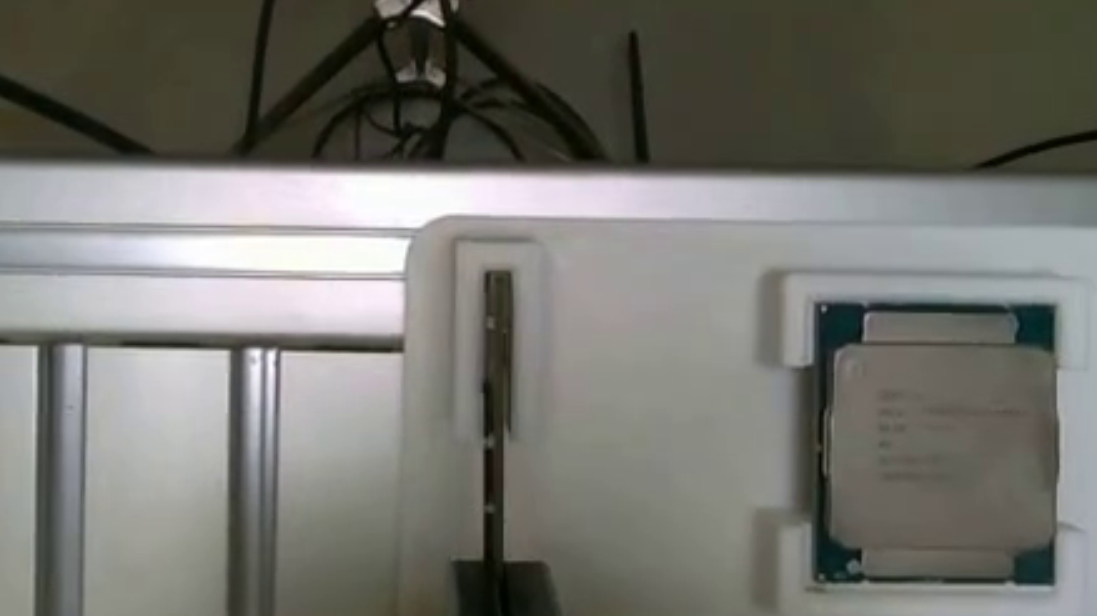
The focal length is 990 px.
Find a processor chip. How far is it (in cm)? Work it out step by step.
Pixel: (940, 414)
Opposite edges: (935, 581), (938, 305)
Apparent size = √((938 − 935)² + (581 − 305)²) = 276 px
Physical size ≈ 5.1 cm
Distance from the camera = focal length × physical size / apparent size = 990 × 5.1 / 276 = 18.3 cm
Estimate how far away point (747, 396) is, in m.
0.193
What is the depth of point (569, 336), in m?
0.193
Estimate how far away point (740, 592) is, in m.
0.191
